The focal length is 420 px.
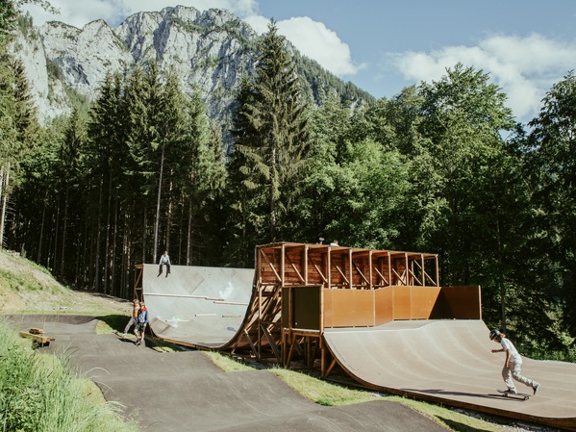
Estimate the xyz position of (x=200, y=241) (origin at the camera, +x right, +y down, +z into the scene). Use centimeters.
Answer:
(-839, 238, 3978)

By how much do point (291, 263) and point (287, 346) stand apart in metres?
3.42

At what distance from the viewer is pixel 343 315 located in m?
11.9

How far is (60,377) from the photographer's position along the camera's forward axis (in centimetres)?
415

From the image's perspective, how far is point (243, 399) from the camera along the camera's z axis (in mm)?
7804

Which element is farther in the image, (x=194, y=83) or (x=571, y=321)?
(x=194, y=83)

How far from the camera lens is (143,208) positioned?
3525 cm

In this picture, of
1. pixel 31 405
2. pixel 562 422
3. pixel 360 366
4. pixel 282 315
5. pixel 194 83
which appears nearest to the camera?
pixel 31 405

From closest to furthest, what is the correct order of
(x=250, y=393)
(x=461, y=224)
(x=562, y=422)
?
(x=562, y=422) < (x=250, y=393) < (x=461, y=224)

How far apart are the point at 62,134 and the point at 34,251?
14.6 m

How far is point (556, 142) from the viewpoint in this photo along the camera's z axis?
74.1ft

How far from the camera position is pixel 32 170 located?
42.6 meters

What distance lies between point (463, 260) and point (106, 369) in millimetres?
19489

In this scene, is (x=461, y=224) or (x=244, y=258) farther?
(x=244, y=258)

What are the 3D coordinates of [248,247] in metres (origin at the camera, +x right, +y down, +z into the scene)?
(-2.70, 2.16, 28.44)

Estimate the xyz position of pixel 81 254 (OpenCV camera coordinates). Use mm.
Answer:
(-25827, 4795, 51509)

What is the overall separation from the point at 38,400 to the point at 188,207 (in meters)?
32.4

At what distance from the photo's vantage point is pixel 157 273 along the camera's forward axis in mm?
18444

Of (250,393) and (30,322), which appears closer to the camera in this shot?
(250,393)

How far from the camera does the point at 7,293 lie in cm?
1940

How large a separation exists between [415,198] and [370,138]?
9153 millimetres

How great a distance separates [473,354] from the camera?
12632mm

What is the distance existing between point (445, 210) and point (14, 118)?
3325 cm
